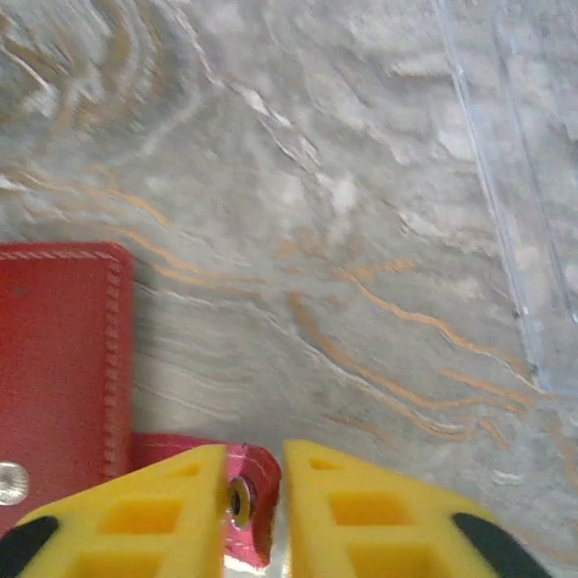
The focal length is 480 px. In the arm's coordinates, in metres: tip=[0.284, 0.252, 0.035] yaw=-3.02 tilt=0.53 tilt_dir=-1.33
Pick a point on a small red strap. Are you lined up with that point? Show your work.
Small red strap: at (245, 496)
Going straight down, the gripper lands at: (257, 459)
Offset right in the picture ≈ -0.003 m
Offset up in the picture ≈ -0.007 m
Picture right, in the arm's axes = (cos(yaw), sin(yaw)) = (cos(-3.02), sin(-3.02)) = (-0.993, -0.121)
Picture up, in the arm's axes = (-sin(yaw), cos(yaw)) = (0.121, -0.993)
Move = offset right · picture right + offset up · picture up = -0.003 · (-0.993, -0.121) + (-0.007) · (0.121, -0.993) = (0.002, 0.007) m
New position = tip + move = (0.284, 0.252) + (0.002, 0.007) = (0.286, 0.259) m
Length of the move = √(0.002² + 0.007²) = 0.007 m
Lined up (within 0.02 m)? 0.007 < 0.02, so yes
